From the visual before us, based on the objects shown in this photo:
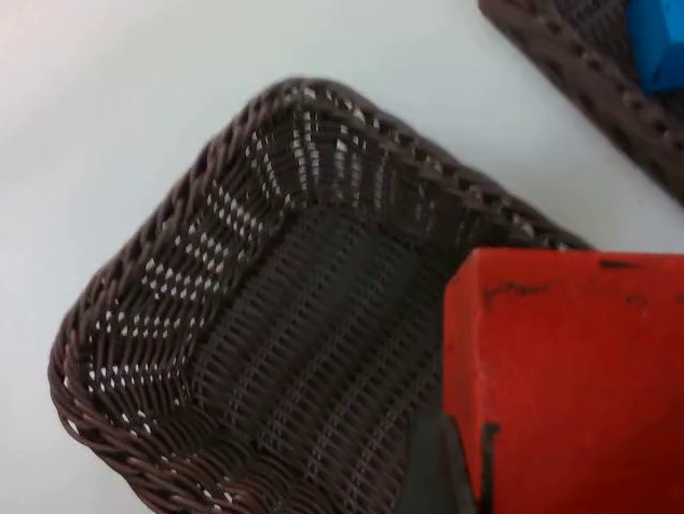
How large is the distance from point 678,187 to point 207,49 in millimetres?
262

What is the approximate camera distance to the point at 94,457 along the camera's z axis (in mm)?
332

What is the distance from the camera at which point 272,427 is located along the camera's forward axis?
1.039 feet

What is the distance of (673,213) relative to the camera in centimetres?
33.6

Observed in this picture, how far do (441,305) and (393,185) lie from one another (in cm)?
6.3

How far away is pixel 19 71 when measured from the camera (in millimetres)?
397

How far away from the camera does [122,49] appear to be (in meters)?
0.39

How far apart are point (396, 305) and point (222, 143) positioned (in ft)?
0.37

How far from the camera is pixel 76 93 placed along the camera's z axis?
1.276ft

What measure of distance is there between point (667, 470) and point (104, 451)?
9.41 inches

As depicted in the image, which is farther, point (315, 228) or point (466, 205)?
point (315, 228)

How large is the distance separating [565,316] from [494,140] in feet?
0.92

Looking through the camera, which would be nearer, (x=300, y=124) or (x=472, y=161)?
(x=300, y=124)

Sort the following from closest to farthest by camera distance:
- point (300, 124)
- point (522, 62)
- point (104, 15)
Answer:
1. point (300, 124)
2. point (522, 62)
3. point (104, 15)

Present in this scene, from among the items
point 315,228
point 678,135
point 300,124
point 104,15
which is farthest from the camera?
point 104,15

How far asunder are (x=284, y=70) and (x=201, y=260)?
129 mm

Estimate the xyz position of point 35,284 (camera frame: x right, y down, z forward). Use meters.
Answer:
(-0.166, 0.015, 0.360)

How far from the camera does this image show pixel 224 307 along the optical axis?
333 mm

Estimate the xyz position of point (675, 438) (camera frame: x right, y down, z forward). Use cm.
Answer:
(4.5, 2.4, 8.8)

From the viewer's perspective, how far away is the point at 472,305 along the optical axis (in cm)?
9.5

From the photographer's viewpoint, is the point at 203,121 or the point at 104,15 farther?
the point at 104,15

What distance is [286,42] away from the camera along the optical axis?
0.39 m

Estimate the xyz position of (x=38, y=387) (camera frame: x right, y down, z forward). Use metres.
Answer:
(-0.158, 0.068, 0.344)
